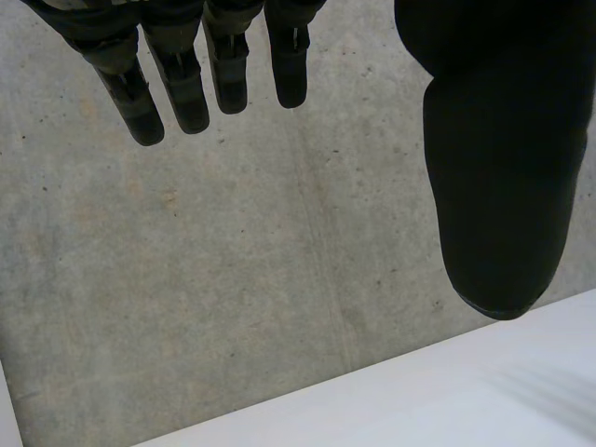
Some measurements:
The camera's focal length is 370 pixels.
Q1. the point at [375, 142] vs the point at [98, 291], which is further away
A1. The point at [375, 142].

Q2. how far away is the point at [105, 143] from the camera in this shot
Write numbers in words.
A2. Sixty-four centimetres.

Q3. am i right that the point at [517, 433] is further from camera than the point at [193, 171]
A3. No.

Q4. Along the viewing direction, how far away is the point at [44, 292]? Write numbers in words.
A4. Sixty-two centimetres.

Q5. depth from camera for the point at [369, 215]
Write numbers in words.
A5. Seventy-three centimetres.

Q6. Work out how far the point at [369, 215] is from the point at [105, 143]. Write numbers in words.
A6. Fifty centimetres.

